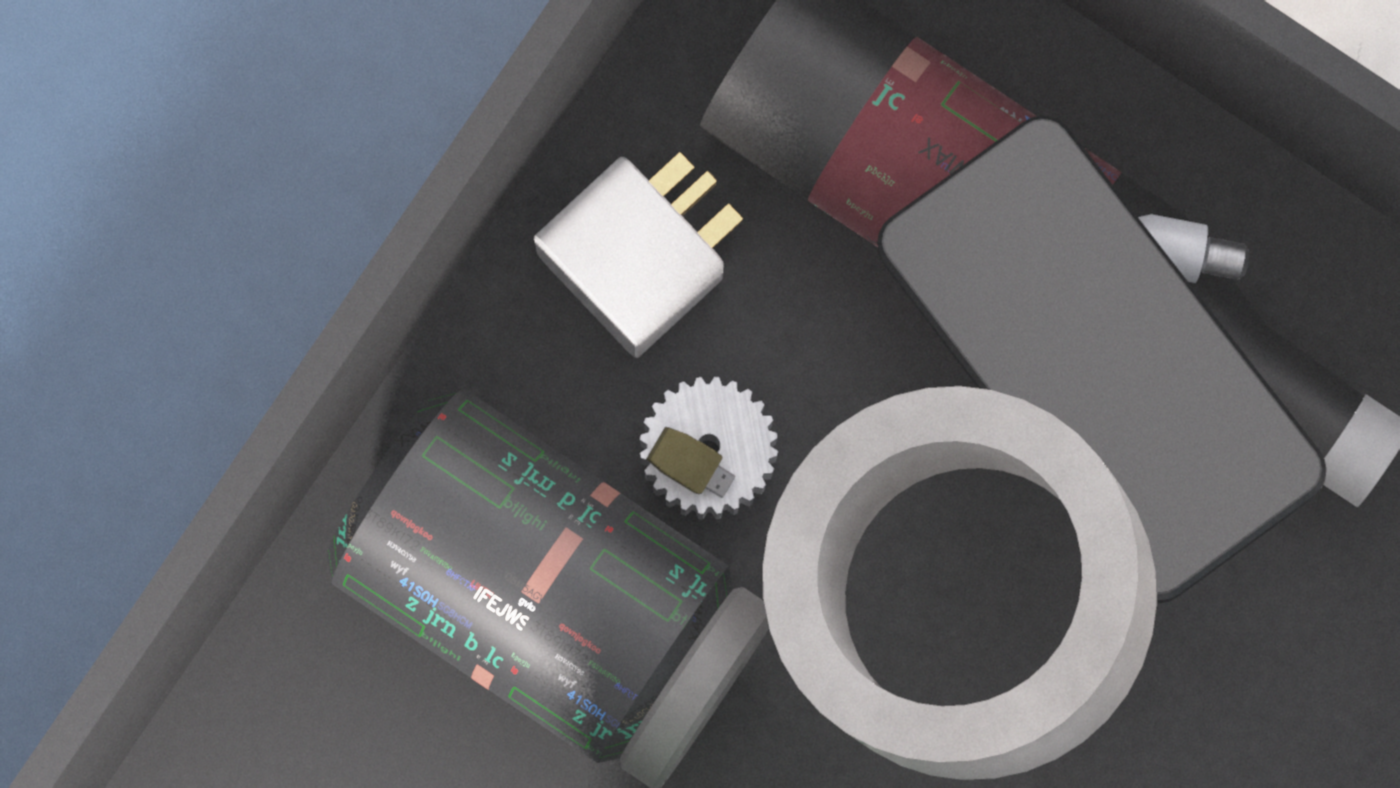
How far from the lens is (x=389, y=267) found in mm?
1546

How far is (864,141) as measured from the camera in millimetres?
1610

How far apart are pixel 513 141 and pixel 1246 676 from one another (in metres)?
0.28

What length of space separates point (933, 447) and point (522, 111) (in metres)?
0.16

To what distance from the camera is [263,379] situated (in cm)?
166.3

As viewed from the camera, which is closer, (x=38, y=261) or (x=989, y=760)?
(x=989, y=760)

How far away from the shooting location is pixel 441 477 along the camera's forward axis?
5.204 ft

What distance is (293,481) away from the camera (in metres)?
1.61

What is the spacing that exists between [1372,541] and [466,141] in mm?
318

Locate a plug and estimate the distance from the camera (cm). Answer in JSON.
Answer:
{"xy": [636, 250], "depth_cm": 162.1}

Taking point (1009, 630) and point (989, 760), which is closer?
point (989, 760)

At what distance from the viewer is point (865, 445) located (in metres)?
1.53

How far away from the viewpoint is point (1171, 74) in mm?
1673

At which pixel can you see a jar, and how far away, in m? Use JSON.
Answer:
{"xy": [546, 586], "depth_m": 1.582}

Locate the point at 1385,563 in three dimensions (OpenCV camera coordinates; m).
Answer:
(0.212, 0.052, 1.656)

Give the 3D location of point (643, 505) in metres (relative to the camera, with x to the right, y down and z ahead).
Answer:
(-0.017, 0.034, 1.656)

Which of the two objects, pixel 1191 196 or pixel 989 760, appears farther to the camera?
pixel 1191 196

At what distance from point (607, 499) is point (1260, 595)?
0.688ft

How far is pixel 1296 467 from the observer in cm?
156.4
